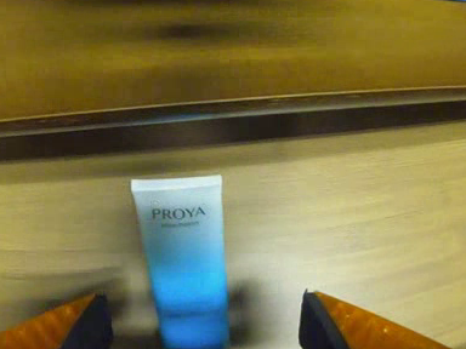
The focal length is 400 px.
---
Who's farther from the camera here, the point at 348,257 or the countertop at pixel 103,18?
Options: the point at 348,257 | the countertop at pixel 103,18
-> the point at 348,257
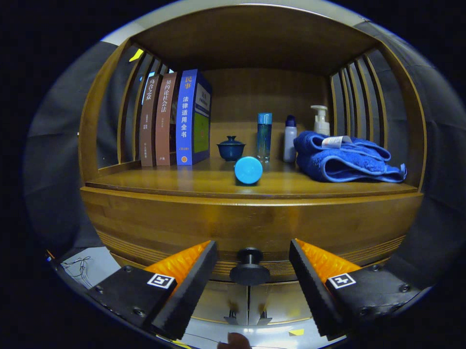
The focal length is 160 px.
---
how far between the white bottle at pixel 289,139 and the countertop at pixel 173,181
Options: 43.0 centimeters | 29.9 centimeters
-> 29.9 centimeters
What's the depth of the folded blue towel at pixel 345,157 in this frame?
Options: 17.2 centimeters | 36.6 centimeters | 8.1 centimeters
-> 17.2 centimeters
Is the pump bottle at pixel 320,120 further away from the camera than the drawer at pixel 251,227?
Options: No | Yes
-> Yes
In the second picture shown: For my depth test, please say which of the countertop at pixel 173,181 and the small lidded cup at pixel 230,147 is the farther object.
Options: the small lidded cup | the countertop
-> the small lidded cup
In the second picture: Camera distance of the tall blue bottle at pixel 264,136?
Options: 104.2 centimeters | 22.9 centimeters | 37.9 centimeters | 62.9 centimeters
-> 37.9 centimeters
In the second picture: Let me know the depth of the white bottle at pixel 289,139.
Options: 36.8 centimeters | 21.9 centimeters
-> 36.8 centimeters
